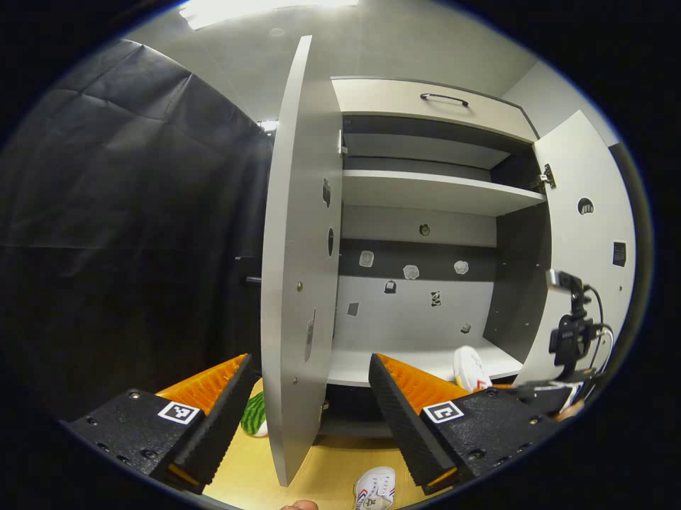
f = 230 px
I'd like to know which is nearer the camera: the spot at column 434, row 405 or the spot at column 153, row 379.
The spot at column 434, row 405.
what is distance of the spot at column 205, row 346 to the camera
56.9 centimeters.
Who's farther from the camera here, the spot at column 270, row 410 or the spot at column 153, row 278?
The spot at column 153, row 278.
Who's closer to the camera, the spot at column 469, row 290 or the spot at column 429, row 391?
The spot at column 429, row 391.
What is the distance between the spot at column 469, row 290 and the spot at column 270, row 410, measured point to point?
59.4 centimeters.
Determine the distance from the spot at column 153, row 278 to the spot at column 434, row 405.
60.5 centimeters.
